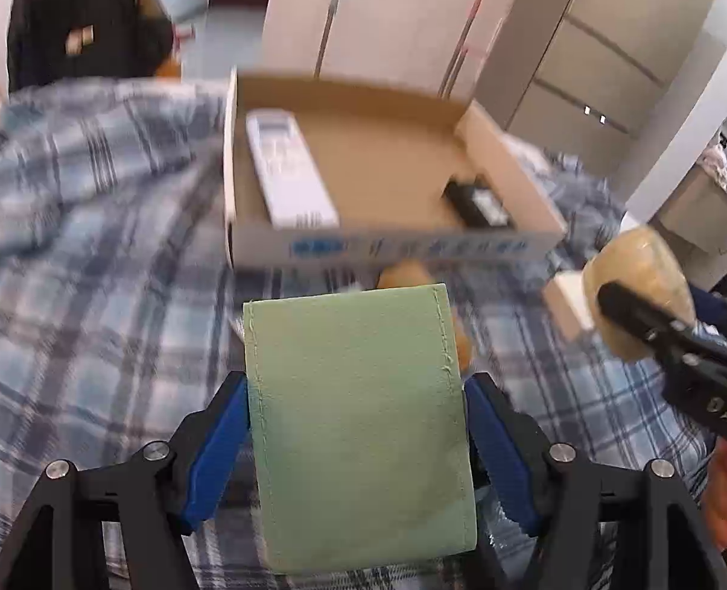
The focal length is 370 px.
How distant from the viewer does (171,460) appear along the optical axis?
0.222ft

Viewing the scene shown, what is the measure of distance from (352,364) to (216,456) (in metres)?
0.051

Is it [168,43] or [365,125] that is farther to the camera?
[168,43]

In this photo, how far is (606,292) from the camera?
0.156 metres

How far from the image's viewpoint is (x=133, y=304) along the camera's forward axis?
0.534 feet

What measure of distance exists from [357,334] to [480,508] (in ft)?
0.369

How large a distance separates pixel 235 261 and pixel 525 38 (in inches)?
53.36

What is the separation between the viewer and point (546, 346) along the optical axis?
229mm

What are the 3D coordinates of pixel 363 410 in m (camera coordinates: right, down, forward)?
(0.000, 0.035, 0.110)

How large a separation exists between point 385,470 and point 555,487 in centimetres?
5.4

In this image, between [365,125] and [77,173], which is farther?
[365,125]

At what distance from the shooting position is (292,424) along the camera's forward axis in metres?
0.106

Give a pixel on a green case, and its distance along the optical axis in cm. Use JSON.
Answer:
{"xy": [360, 428], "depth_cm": 10.8}

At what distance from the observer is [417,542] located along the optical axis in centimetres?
9.6

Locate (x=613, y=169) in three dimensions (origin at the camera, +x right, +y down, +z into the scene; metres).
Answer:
(0.978, -0.478, 1.147)

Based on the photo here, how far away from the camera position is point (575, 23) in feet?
2.466

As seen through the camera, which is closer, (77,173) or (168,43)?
(77,173)

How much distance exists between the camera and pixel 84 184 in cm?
19.3
